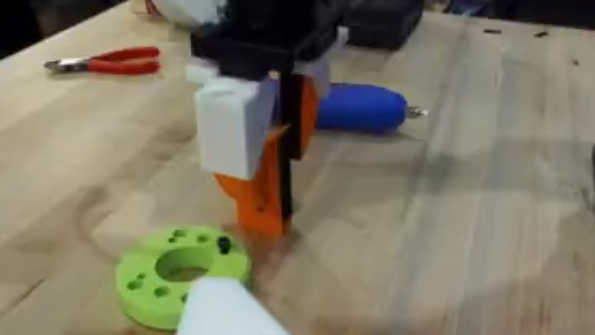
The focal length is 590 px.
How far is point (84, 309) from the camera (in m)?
0.387
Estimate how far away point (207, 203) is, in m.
0.490
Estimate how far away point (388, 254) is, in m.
0.442
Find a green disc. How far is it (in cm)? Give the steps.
Location: (186, 253)
Edges: (121, 307), (232, 238)
Apparent size = sqrt((232 - 121)^2 + (307 - 238)^2) = 131 px
True size: about 8.6 cm
Distance = focal length * true size / apparent size = 590 * 8.6 / 131 = 38.7 cm
